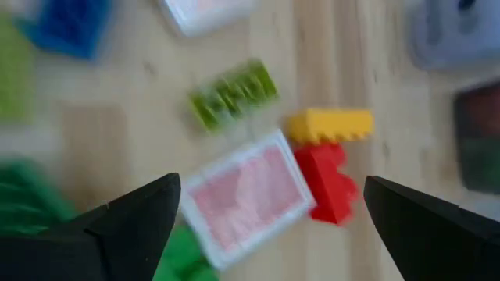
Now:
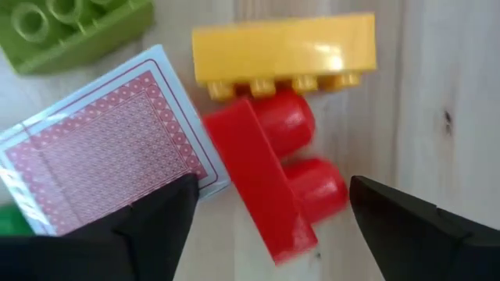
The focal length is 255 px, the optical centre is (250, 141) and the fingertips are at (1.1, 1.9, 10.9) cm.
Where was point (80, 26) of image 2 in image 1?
[239, 109]
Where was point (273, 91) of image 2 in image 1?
[335, 138]
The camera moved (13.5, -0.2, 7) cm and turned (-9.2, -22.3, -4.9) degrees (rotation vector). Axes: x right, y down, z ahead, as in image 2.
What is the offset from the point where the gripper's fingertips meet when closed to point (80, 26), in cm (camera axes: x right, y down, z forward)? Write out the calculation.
Match in image 1: (239, 109)
Lens distortion: small
With the camera's turn undone = (239, 109) rotated by (9.2, 22.3, 4.9) degrees = (349, 66)
Shift in x = 349 - 80 = 269 px
Pixels from centre = 349 - 250 = 99 px
Depth = (focal length * move right - pixels from centre * move ahead) / shift = (255 * 13.5 - 99 * 7) / 269 = (3442.5 - 693) / 269 = 2749.5 / 269 = 10.2 cm
Right of the camera = (x - centre x) * depth / focal length = (80 - 250) * 10.2 / 255 = -6.8 cm
Down from the camera = (y - centre y) * depth / focal length = (26 - 141) * 10.2 / 255 = -4.6 cm
From the fingertips = (right, down, depth) - fingertips = (-6.8, -4.6, 10.2) - (1.1, 1.9, 10.9) = (-7.9, -6.5, -0.7) cm
Would the fingertips close on that exact spot? no
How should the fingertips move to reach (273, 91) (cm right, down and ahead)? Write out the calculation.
Match in image 1: (335, 138)
Lens distortion: small
With the camera's turn undone = (335, 138) rotated by (9.2, 22.3, 4.9) degrees = (474, 104)
Shift in x = 474 - 273 = 201 px
Pixels from centre = 474 - 250 = 224 px
Depth = (focal length * move right - pixels from centre * move ahead) / shift = (255 * 13.5 - 224 * 7) / 201 = (3442.5 - 1568) / 201 = 1874.5 / 201 = 9.3 cm
Right of the camera = (x - centre x) * depth / focal length = (273 - 250) * 9.3 / 255 = 0.8 cm
Down from the camera = (y - centre y) * depth / focal length = (91 - 141) * 9.3 / 255 = -1.8 cm
From the fingertips = (right, down, depth) - fingertips = (0.8, -1.8, 9.3) - (1.1, 1.9, 10.9) = (-0.3, -3.7, -1.6) cm
Would the fingertips close on that exact spot? no
